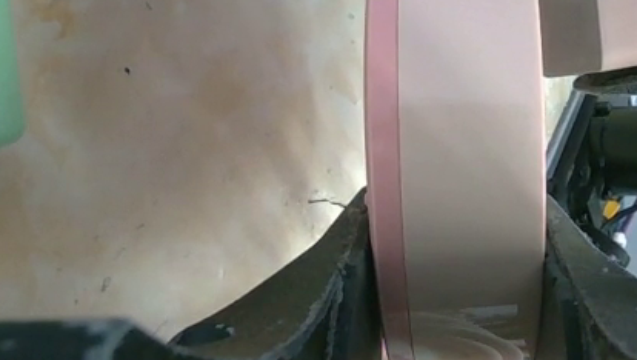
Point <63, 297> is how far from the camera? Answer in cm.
15.5 centimetres
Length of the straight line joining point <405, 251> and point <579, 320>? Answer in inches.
1.2 inches
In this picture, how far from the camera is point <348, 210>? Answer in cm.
13.0 centimetres
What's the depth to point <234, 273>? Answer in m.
0.192 metres
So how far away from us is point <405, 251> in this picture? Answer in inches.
4.1 inches
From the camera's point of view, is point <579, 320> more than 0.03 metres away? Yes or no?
yes
